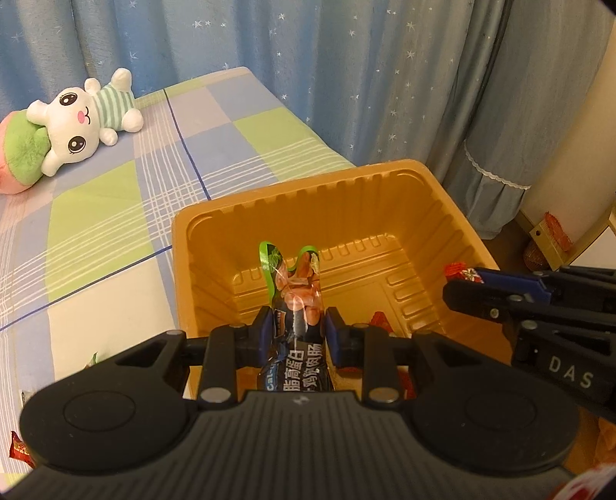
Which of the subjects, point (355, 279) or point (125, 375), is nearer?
point (125, 375)

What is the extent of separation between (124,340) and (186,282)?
0.11 m

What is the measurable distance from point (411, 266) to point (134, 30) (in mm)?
688

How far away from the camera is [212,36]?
1.537 ft

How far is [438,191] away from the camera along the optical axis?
0.21 meters

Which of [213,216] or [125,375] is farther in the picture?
[213,216]

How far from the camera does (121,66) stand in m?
0.44

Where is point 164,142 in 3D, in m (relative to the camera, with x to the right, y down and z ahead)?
(-0.192, -0.143, 0.356)

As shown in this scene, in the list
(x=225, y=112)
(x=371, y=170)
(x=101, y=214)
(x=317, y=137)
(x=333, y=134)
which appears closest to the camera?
(x=371, y=170)

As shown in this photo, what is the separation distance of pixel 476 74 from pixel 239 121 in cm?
93.2

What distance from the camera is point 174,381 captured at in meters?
0.07

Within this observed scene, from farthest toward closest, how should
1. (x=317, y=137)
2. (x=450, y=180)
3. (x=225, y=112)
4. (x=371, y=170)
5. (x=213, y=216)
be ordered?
(x=450, y=180)
(x=225, y=112)
(x=317, y=137)
(x=371, y=170)
(x=213, y=216)

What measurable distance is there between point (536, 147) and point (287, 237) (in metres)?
1.06

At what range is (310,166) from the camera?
319mm

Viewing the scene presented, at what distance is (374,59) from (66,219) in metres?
0.90

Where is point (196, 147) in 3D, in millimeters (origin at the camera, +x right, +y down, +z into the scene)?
(-137, -127, 346)

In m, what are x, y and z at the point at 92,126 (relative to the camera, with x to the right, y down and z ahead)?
(-0.310, -0.176, 0.320)

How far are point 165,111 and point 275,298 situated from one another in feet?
1.38

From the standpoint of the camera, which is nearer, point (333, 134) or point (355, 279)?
point (355, 279)

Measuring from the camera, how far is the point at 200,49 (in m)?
0.48

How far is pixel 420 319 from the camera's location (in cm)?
21.9

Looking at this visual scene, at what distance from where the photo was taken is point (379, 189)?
233mm

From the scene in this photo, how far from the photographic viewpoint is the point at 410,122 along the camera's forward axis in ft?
3.34
